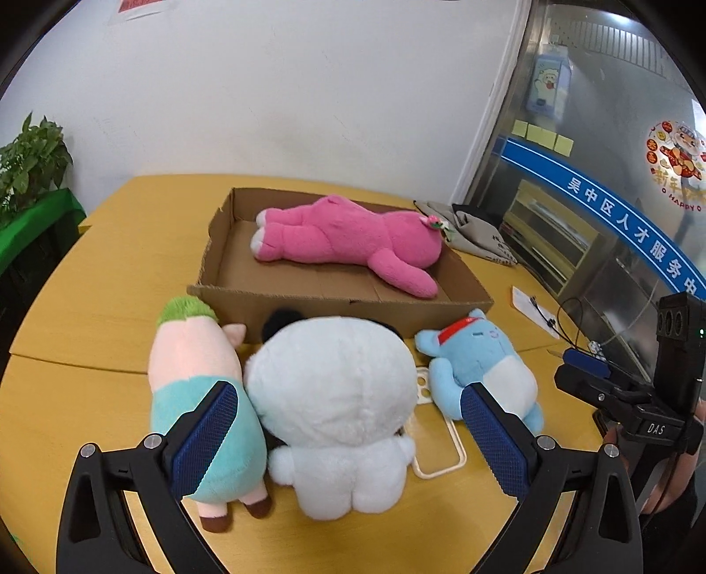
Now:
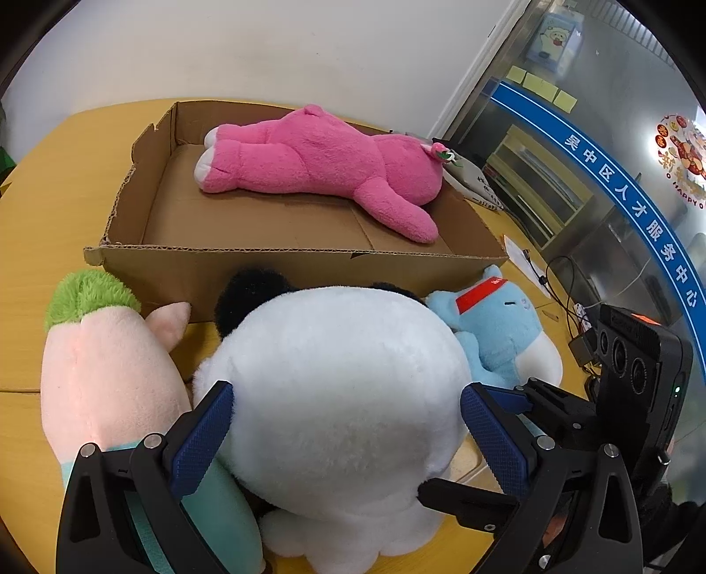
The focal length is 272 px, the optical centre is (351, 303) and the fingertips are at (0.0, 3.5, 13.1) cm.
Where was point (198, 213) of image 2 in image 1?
[254, 272]
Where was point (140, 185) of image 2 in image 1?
[214, 250]
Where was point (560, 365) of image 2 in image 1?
[532, 384]
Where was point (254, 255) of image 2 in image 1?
[291, 299]
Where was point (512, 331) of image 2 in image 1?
[478, 355]
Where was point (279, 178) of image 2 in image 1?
[310, 252]
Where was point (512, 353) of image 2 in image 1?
[479, 371]
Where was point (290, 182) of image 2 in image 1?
[319, 255]
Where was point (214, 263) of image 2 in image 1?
[265, 303]
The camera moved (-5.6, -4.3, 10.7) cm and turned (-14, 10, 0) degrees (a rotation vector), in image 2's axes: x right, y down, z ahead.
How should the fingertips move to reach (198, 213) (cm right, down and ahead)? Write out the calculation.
Match in image 1: (254, 272)
Lens distortion: too large to triangulate
Depth by eye ≈ 25.6 cm
Right of the camera ≈ -17.0 cm
Down from the camera ≈ -10.1 cm
Offset = (right, down, depth) - fingertips = (-17.0, -10.1, 25.6) - (0.0, 3.5, 13.1) = (-17.0, -13.6, 12.5) cm
Would the fingertips close on that exact spot? no
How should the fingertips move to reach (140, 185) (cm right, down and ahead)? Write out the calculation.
Match in image 1: (214, 250)
Lens distortion: too large to triangulate
Depth by eye ≈ 18.3 cm
Right of the camera ≈ -20.1 cm
Down from the camera ≈ -11.3 cm
Offset = (right, down, depth) - fingertips = (-20.1, -11.3, 18.3) - (0.0, 3.5, 13.1) = (-20.1, -14.8, 5.2) cm
Would the fingertips close on that exact spot? no
